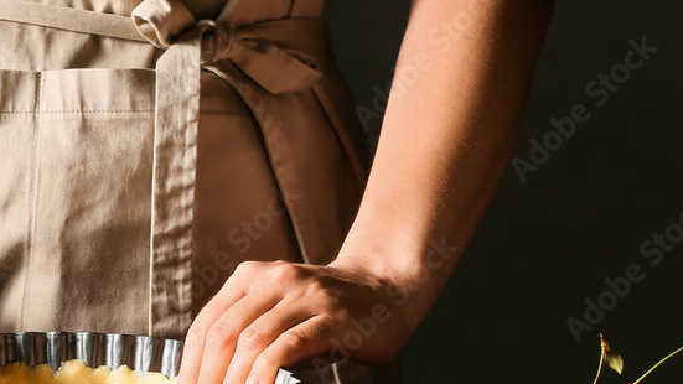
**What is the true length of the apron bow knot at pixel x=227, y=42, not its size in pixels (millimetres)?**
approximately 127 mm

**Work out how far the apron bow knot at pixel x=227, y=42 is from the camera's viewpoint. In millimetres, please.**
approximately 1195 mm

